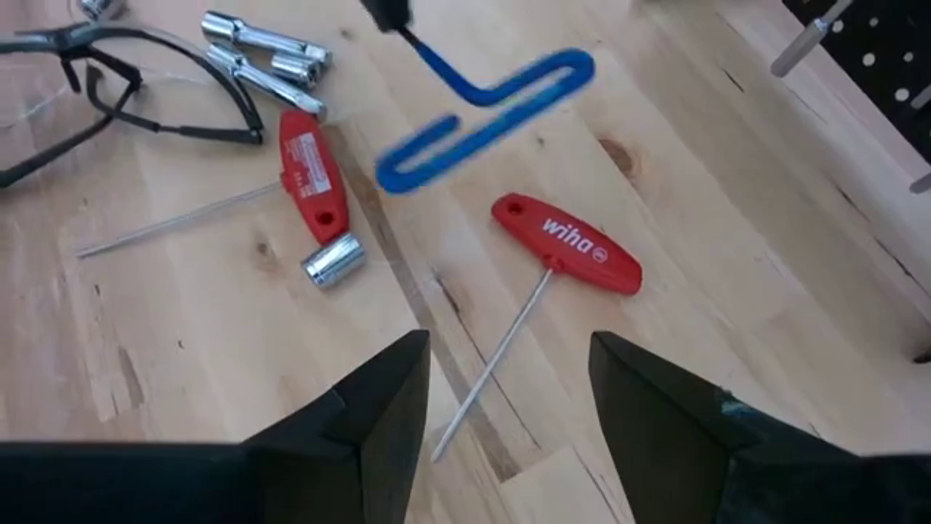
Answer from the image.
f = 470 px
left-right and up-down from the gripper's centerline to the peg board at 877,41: 19.3cm to the right / 7.8cm up
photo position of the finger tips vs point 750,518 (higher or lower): higher
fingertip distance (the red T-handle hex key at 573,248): 11.4cm
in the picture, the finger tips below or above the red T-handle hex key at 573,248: below
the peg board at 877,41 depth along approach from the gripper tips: 16.0cm
